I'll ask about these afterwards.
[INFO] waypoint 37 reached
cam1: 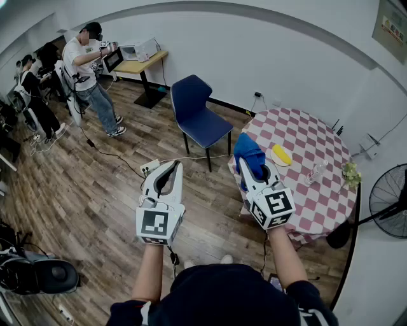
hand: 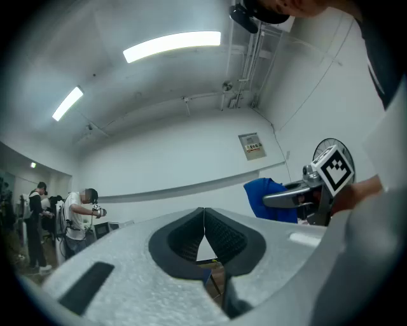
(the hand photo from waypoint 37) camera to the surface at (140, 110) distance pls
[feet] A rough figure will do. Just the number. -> 5
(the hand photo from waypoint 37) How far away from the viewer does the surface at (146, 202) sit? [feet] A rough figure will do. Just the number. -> 5
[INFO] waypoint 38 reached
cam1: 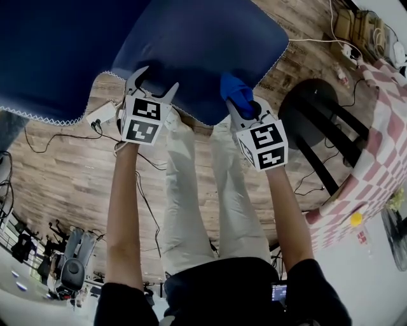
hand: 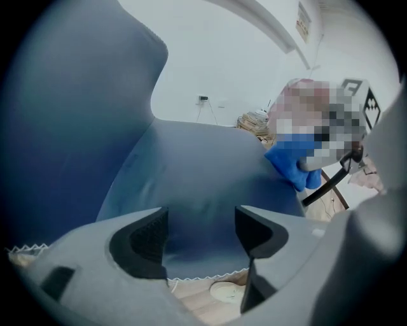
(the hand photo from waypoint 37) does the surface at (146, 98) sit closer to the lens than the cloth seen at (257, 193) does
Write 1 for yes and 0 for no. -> 0
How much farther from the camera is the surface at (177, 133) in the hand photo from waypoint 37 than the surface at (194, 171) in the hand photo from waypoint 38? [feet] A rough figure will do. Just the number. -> 5
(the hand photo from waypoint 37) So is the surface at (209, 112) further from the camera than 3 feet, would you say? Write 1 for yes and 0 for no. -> 1
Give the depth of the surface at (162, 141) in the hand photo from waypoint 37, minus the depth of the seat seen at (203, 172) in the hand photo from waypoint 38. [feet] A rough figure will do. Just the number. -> 5
